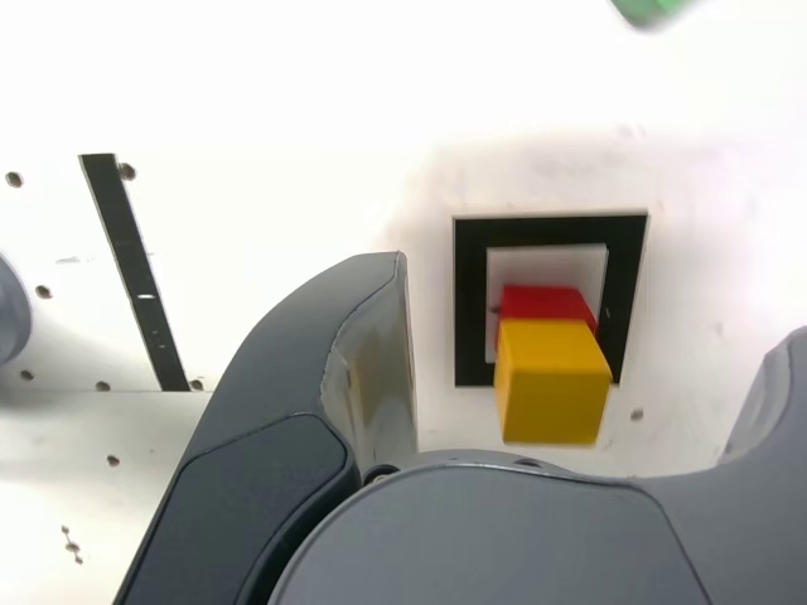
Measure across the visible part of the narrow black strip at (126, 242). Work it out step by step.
True size ≈ 14.8 cm
Opposite edges: (96, 155), (178, 391)
Size in pixels = sqrt((178 - 96)^2 + (391 - 155)^2) = 250 px
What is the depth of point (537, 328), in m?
0.232
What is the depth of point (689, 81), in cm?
21.7
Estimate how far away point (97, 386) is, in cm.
31.9
